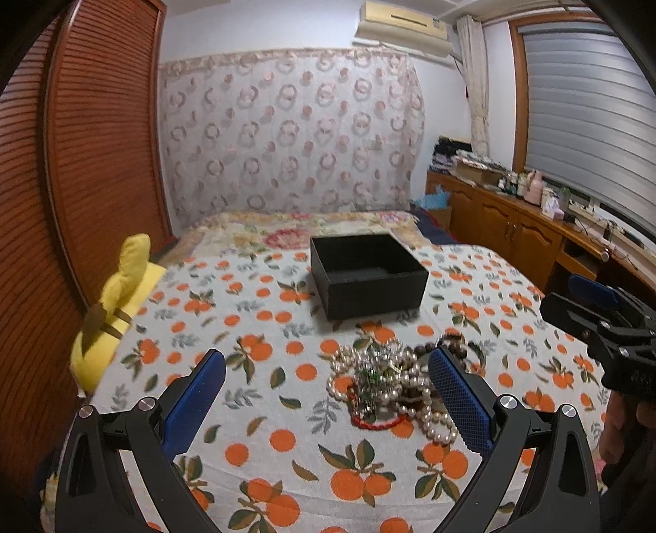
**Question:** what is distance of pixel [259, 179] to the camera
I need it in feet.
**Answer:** 6.5 feet

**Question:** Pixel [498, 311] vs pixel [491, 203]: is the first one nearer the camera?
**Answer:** yes

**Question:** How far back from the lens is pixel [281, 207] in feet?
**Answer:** 7.0 feet

